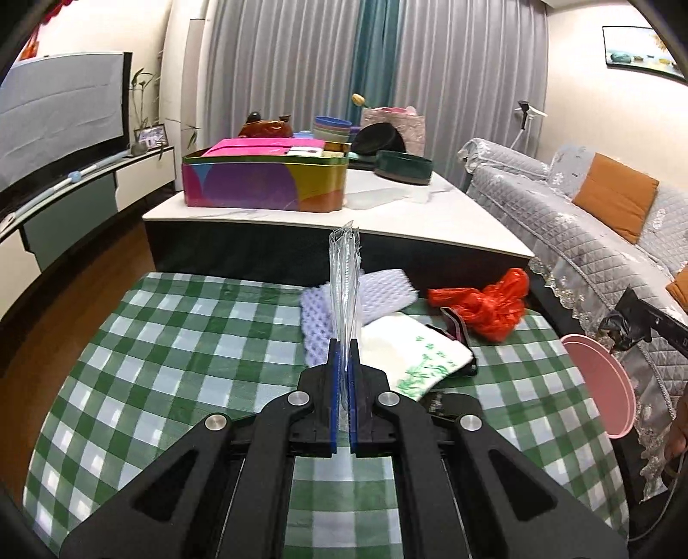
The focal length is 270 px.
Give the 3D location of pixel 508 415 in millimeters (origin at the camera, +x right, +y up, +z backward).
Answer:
(179, -147, -221)

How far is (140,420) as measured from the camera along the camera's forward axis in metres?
0.172

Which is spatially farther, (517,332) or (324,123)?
(324,123)

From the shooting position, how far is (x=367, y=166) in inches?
25.10

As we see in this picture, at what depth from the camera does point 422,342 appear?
0.232 metres

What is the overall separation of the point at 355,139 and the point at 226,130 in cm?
170.6

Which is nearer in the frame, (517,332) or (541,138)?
(517,332)

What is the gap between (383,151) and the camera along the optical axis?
0.626 metres

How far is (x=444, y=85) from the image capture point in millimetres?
1590

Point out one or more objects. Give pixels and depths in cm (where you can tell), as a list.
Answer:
- purple foam net (383, 293)
- clear plastic wrapper (344, 275)
- red plastic bag (490, 305): 29.9 cm
- colourful tin (262, 185): 32.1 cm
- pink bin (598, 383)
- green checked table (172, 366): 23.4 cm

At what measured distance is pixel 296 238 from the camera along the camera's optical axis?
0.325 meters

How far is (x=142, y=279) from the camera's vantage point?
33.8cm

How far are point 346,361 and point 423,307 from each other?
27.6 cm

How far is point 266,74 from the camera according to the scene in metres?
1.553

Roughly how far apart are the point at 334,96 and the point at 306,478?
2183 mm

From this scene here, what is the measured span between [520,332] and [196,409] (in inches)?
17.02

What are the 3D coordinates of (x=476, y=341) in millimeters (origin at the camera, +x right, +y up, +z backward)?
(176, -81, -316)

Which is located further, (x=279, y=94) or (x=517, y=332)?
(x=279, y=94)
